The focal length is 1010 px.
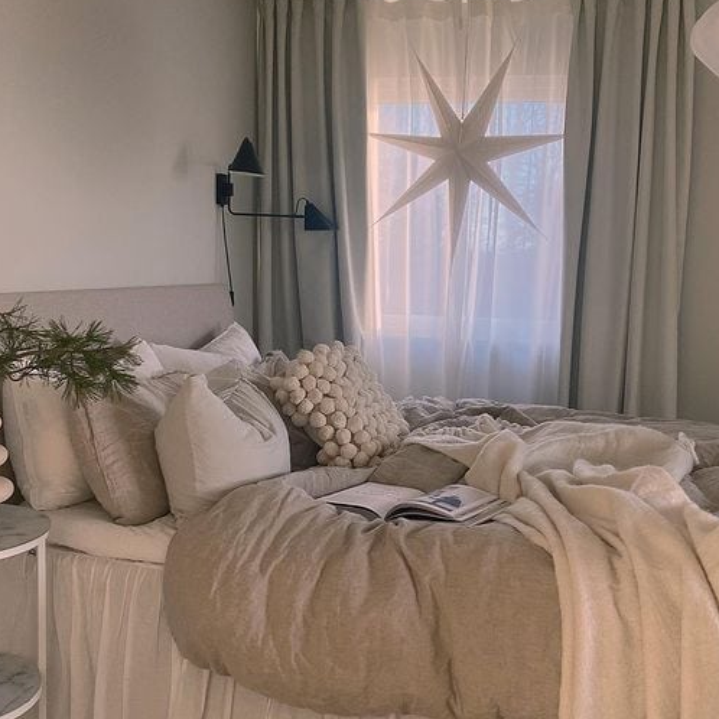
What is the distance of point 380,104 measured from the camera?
4.41 m

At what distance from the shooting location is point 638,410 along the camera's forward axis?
420cm

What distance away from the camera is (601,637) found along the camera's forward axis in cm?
186

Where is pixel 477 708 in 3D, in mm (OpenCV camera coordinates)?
(224, 665, 1916)

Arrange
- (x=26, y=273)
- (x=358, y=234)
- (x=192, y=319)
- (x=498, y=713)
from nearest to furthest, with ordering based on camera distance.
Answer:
(x=498, y=713)
(x=26, y=273)
(x=192, y=319)
(x=358, y=234)

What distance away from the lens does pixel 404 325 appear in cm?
448

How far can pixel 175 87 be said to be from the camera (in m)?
3.71

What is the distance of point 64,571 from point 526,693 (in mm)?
1099

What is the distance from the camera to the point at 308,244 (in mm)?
4471

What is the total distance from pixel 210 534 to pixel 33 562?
0.49 m

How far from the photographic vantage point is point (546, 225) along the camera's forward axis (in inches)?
168

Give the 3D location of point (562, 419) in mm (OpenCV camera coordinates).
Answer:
(675, 199, 3349)

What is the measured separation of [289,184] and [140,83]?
1.14 meters

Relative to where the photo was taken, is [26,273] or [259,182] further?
[259,182]

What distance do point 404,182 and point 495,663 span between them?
285 cm

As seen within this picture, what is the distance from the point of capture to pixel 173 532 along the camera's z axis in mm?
2293

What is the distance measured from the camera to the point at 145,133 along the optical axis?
348cm

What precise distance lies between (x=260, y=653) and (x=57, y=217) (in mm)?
1556

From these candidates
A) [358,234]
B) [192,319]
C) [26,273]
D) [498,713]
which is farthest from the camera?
[358,234]

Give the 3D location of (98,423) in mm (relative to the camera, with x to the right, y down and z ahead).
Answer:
(-598, 148, 2340)

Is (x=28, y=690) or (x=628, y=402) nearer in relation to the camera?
(x=28, y=690)

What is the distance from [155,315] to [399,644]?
1.73 m
